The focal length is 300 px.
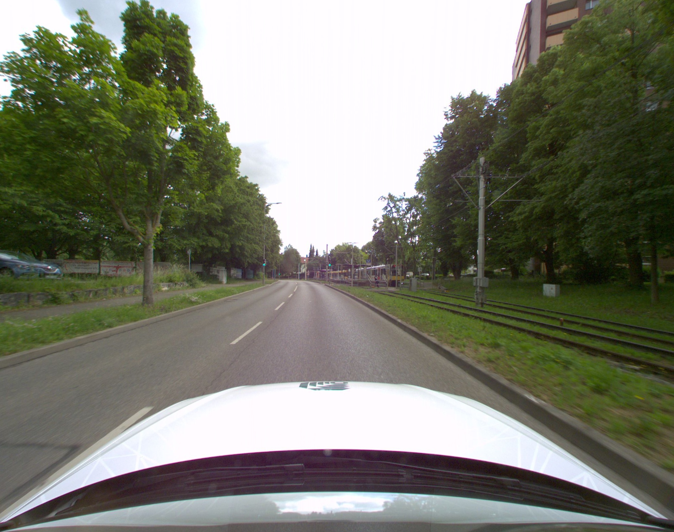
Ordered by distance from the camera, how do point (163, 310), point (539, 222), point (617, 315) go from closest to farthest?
1. point (163, 310)
2. point (617, 315)
3. point (539, 222)

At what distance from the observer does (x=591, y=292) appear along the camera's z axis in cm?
1978

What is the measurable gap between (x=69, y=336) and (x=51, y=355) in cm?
102

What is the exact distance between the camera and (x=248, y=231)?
114 ft

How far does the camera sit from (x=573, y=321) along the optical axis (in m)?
11.7

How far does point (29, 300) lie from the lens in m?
9.52

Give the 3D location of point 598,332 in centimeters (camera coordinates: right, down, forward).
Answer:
(799, 202, 969)

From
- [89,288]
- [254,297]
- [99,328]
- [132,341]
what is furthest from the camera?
[254,297]

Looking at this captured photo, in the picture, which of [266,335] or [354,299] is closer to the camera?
[266,335]

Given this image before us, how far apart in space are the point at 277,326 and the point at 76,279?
1043 cm

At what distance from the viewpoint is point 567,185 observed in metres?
18.8

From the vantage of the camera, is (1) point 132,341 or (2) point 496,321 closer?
(1) point 132,341

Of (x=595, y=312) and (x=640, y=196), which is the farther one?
(x=595, y=312)

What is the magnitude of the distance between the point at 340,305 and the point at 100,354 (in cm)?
908

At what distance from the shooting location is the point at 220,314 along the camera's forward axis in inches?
422

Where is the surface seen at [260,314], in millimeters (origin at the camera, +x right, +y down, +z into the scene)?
(-2779, 1742, 10566)

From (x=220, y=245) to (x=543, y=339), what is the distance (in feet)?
83.0

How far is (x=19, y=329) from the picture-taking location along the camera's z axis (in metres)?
5.64

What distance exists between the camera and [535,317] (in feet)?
41.1

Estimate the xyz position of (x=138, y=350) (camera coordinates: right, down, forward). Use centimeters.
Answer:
(-396, 165, 567)

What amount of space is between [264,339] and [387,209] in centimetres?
5957

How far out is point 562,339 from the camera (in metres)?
8.13

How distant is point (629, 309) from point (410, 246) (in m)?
43.6
